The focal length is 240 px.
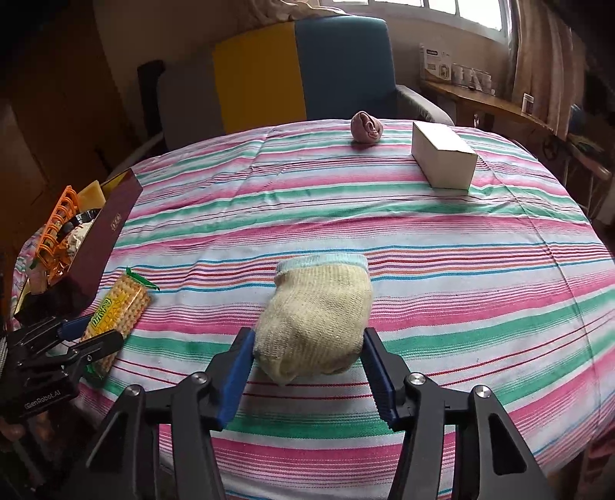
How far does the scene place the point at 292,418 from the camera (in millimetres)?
113

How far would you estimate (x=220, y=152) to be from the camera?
379 millimetres

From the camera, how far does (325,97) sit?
0.748 m

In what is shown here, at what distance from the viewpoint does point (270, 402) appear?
120mm

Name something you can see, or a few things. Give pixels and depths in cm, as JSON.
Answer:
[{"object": "rolled pink sock", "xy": [367, 127], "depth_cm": 29.1}, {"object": "dark maroon box", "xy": [112, 226], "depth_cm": 25.5}, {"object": "rolled cream sock", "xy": [315, 315], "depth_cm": 10.3}, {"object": "white carton", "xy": [442, 157], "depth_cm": 19.7}]

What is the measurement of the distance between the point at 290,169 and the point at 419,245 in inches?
7.55

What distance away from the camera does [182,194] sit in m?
0.303

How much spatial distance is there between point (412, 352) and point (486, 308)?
7.0 centimetres

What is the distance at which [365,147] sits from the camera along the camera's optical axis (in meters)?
0.306

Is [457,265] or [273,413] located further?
[457,265]

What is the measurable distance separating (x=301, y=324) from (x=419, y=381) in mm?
54

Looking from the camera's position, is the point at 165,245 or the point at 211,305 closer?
the point at 211,305

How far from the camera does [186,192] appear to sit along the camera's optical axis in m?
0.306

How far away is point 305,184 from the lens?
260mm

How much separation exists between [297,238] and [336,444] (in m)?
0.159

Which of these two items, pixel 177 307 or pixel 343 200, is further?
pixel 343 200

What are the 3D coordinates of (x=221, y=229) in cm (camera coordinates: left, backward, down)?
(8.7, -23.0, -4.2)

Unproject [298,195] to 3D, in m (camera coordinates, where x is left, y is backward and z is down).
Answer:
(0.009, -0.247, -0.081)
